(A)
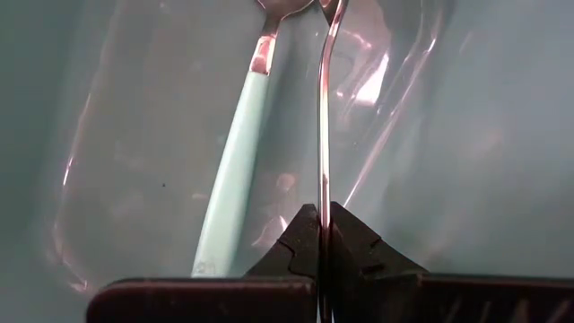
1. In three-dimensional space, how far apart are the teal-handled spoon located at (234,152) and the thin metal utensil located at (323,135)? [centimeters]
4.7 centimetres
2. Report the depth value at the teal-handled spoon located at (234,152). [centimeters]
12.8 centimetres
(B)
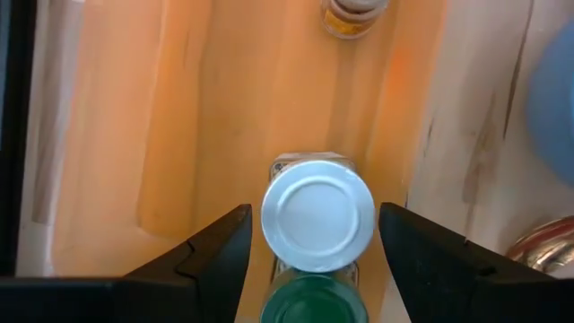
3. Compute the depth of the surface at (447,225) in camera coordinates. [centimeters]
22.0 centimetres
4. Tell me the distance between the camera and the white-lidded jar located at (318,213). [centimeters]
11.0 centimetres
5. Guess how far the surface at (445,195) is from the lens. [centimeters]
21.8 centimetres
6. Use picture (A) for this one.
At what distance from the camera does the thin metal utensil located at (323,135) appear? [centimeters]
14.7 centimetres
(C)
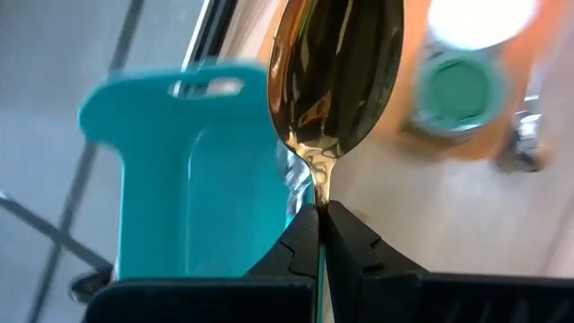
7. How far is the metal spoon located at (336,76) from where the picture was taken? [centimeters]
9.4 centimetres
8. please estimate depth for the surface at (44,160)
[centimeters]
154.2 centimetres
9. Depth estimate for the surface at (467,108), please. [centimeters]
15.0 centimetres
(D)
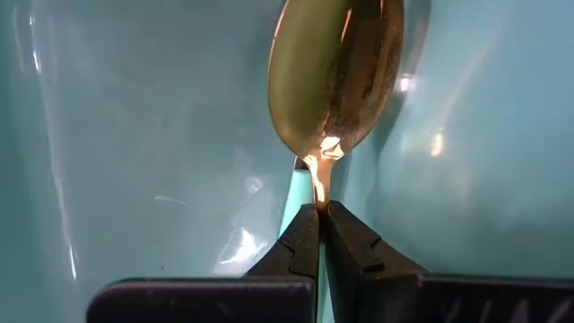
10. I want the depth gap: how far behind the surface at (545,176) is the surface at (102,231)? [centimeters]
2.2 centimetres
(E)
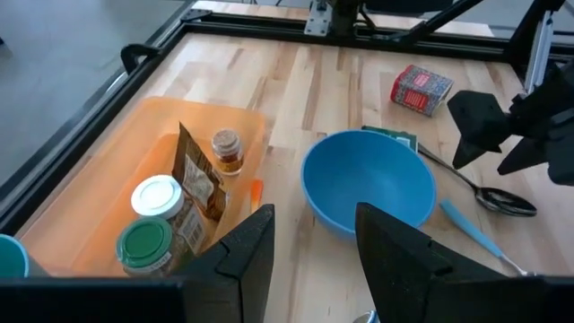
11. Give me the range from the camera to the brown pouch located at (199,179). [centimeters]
31.8 centimetres
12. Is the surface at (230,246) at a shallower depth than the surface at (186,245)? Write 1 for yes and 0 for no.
1
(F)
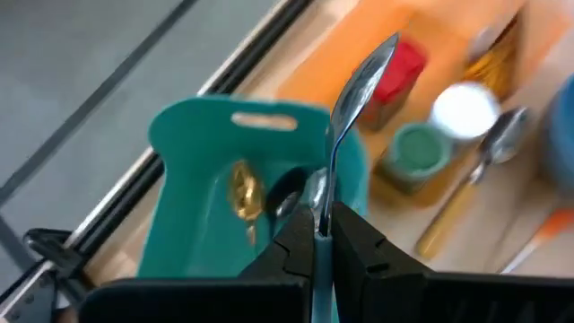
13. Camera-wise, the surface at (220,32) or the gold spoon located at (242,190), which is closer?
The gold spoon located at (242,190)
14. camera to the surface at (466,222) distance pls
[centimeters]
29.7 centimetres
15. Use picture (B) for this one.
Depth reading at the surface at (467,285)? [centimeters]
6.1 centimetres
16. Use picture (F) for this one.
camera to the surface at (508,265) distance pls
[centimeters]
28.0 centimetres
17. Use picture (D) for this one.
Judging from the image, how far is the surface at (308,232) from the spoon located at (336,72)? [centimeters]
5.0 centimetres
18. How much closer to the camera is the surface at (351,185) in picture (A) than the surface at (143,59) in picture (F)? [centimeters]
129.5 centimetres
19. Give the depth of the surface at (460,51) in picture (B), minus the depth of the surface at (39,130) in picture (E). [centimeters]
-155.7 centimetres
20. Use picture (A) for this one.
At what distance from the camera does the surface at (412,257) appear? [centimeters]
17.0 centimetres
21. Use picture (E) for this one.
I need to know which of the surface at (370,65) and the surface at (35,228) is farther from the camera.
The surface at (370,65)
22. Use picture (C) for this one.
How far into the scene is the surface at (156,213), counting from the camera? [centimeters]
26.9 centimetres
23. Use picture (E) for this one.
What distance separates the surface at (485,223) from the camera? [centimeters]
36.7 centimetres
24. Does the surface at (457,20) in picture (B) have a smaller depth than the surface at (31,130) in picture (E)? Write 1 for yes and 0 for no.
1
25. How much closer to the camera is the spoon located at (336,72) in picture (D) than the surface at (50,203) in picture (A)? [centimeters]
7.3 centimetres
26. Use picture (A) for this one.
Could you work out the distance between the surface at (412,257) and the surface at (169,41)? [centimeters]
17.6 centimetres
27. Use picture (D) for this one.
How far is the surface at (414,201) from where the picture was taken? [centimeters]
15.0 centimetres
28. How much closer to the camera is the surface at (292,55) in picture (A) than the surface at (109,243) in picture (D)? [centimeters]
2.8 centimetres
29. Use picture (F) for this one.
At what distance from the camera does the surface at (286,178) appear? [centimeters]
32.2 centimetres
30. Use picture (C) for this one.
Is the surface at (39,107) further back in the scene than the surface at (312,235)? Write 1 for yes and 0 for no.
1
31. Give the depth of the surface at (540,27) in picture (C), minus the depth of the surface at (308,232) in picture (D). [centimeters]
15.4 centimetres
